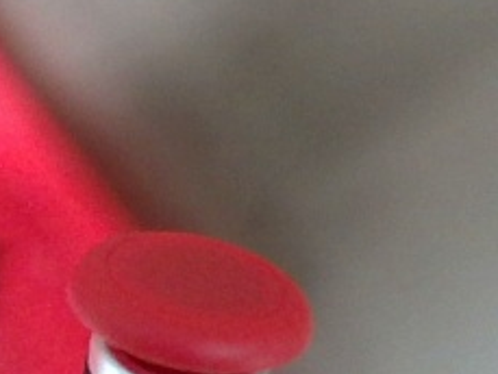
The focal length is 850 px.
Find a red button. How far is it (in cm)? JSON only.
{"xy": [194, 305], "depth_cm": 13.3}
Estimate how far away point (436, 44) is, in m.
0.275
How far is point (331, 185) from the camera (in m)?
0.294
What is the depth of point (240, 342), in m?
0.125
